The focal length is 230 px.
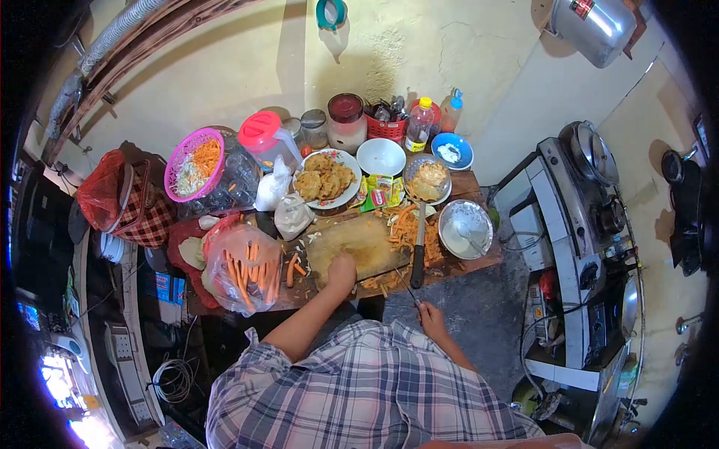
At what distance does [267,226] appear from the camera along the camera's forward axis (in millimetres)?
660

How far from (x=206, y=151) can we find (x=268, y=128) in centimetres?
28.4

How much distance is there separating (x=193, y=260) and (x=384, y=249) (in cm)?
63.0

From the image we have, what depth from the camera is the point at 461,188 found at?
29.88 inches

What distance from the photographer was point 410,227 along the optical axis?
680 millimetres

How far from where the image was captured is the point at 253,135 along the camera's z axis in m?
0.554

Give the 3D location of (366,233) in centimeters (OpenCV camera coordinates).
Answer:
(0.5, 4.2, 67.9)

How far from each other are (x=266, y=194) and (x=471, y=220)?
2.065ft

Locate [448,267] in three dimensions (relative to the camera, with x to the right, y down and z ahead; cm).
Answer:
(25.7, 14.9, 66.4)

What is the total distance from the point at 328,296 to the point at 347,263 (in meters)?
0.104

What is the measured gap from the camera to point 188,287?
631mm

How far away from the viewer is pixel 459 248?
26.50 inches

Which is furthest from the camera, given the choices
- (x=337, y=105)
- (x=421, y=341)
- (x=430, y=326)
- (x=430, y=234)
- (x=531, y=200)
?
(x=531, y=200)

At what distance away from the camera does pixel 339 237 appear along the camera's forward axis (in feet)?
2.228

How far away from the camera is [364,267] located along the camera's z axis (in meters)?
0.643

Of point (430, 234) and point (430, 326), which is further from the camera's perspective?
point (430, 234)

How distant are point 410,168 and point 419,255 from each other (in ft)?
1.004

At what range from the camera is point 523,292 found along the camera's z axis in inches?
56.30

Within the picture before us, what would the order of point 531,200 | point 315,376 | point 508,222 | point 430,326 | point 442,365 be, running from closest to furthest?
point 315,376 < point 442,365 < point 430,326 < point 531,200 < point 508,222

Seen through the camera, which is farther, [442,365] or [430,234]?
[430,234]

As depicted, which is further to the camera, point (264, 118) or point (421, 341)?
point (264, 118)

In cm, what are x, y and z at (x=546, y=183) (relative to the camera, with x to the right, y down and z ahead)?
(109.6, -21.3, 105.9)

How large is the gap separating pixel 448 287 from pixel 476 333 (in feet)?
1.414
